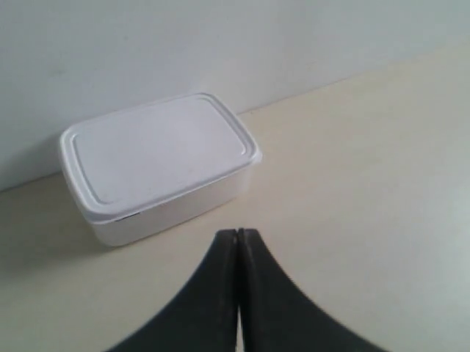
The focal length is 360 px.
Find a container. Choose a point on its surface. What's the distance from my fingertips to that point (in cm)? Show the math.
Where the fingertips would meet: at (238, 255), depth ≈ 12.0 cm
Container: at (158, 157), depth ≈ 36.4 cm
Forward = object depth − fingertip depth = 36.4 − 12.0 = 24.4 cm
Right of the fingertips ≈ -7.8 cm
Down from the fingertips ≈ -3.4 cm
Total distance = √(forward² + right² + down²) = √(24.4² + (-7.8)² + (-3.4)²) = 25.8 cm
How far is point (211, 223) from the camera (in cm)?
39.4
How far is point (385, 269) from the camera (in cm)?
37.4
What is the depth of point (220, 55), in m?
0.422
